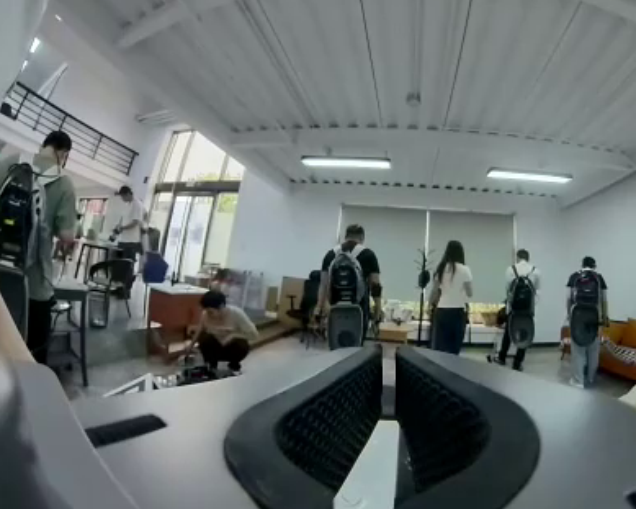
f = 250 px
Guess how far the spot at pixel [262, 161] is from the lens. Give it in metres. roughly 3.938 metres
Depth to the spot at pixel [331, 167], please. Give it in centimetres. roughly 396.6 centimetres
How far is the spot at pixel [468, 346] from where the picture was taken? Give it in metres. roughly 3.498 metres
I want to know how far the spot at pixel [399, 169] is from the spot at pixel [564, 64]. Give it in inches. roughly 105.5 inches
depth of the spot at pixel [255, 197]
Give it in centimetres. roughly 514.3 centimetres
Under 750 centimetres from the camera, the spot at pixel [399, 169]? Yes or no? yes
